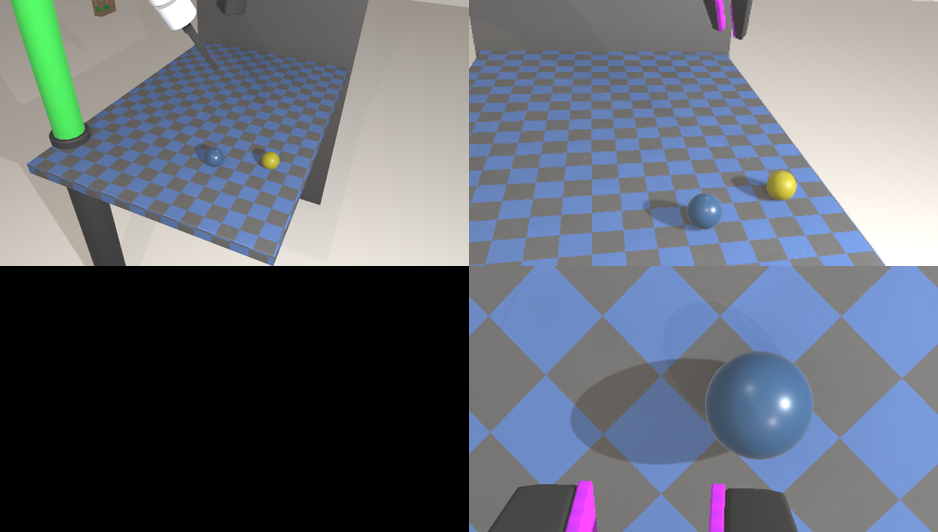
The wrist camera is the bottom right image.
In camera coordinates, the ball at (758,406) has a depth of 29.7 centimetres.
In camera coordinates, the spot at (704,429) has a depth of 34.5 centimetres.
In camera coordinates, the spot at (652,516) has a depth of 35.0 centimetres.
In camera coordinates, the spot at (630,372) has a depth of 34.8 centimetres.
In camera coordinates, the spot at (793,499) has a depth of 34.0 centimetres.
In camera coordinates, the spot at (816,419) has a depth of 33.7 centimetres.
